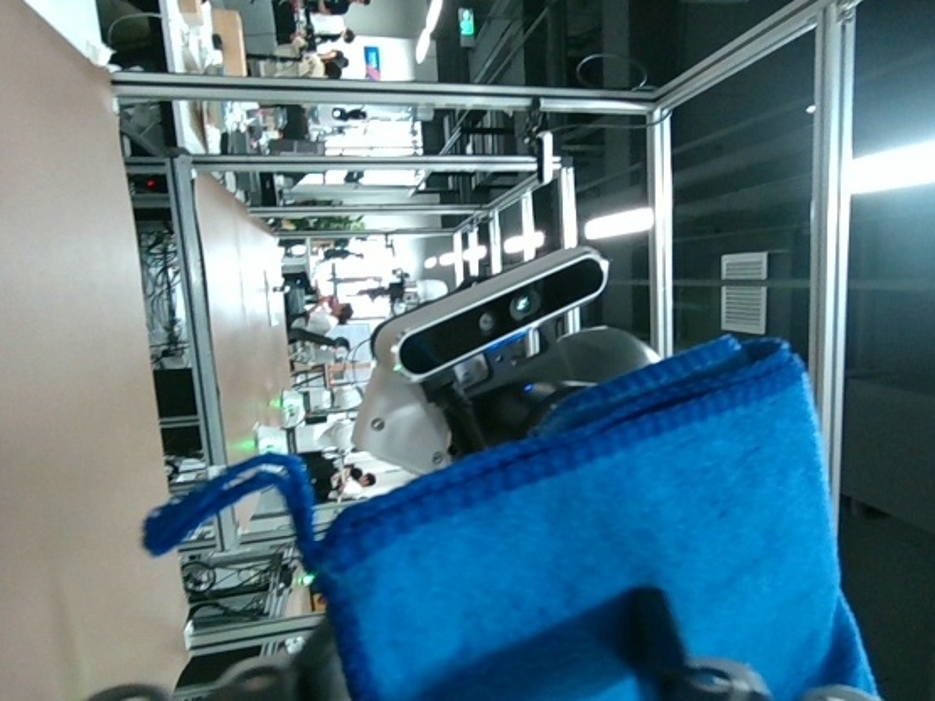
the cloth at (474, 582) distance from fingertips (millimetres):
48
